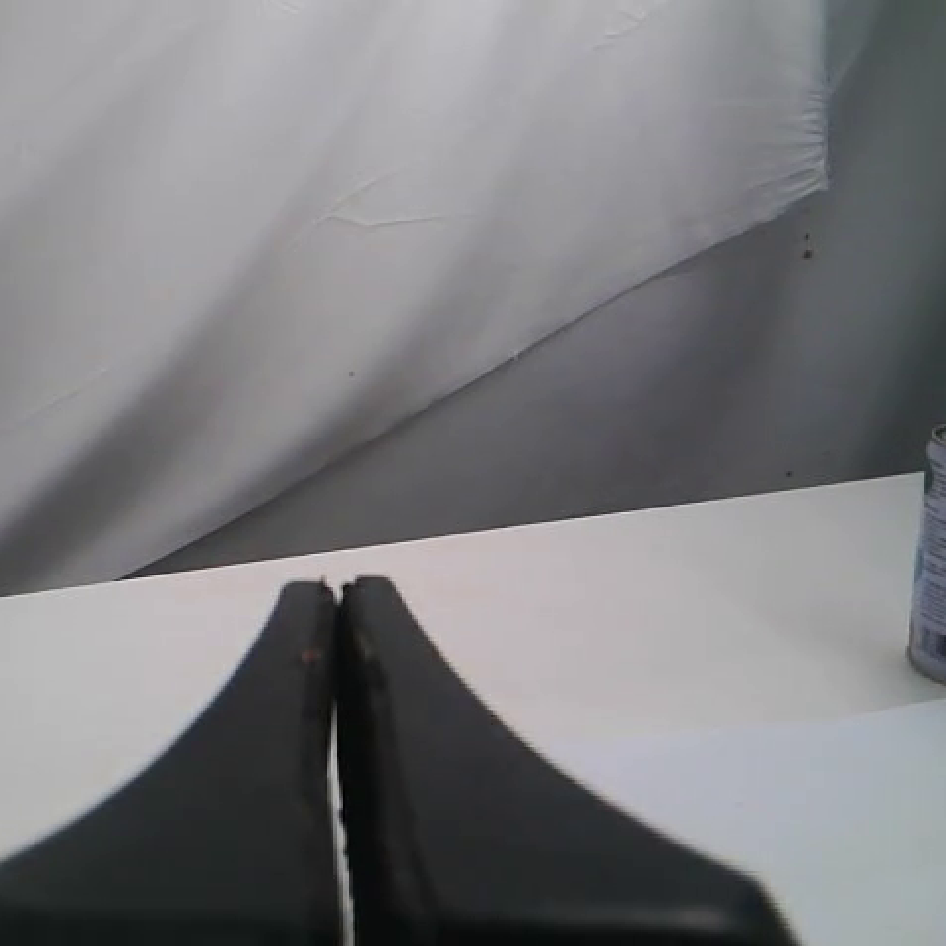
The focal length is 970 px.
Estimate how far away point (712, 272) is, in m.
1.021
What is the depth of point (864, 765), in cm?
46.0
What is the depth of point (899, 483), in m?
0.780
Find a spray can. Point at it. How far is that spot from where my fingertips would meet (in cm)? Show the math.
Where the fingertips would meet: pixel (342, 687), depth ~ 12.0 cm
Spray can: pixel (943, 556), depth ~ 50.6 cm
Forward = object depth - fingertip depth = 50.6 - 12.0 = 38.6 cm
Right of the fingertips ~ 31.5 cm
Down from the fingertips ~ 3.4 cm
Straight-line distance = sqrt(forward**2 + right**2 + down**2) = sqrt(38.6**2 + 31.5**2 + 3.4**2) = 49.9 cm
